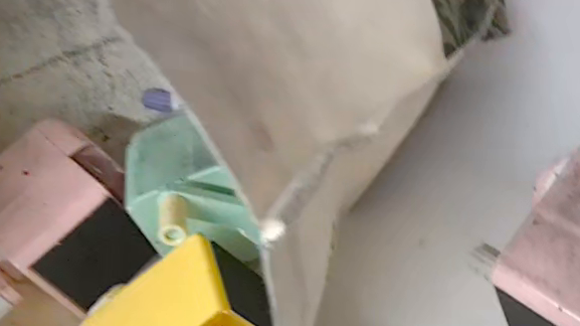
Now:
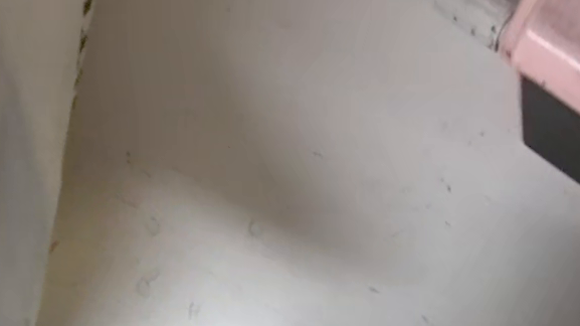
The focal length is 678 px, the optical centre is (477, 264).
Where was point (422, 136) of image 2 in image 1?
out of view
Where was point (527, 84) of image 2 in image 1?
[497, 291]
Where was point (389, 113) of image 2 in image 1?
[441, 321]
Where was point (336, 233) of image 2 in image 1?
out of view
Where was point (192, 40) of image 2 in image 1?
[341, 287]
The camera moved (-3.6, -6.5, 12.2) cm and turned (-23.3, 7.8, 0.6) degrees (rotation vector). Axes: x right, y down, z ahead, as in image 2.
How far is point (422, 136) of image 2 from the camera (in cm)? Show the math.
Match in image 1: out of view, so can't triangulate
Depth by eye ≈ 16.9 cm
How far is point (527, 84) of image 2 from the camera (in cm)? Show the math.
Match in image 1: (497, 291)
Lens distortion: small, but non-square pixels can throw off triangulation
Depth by eye ≈ 12.2 cm
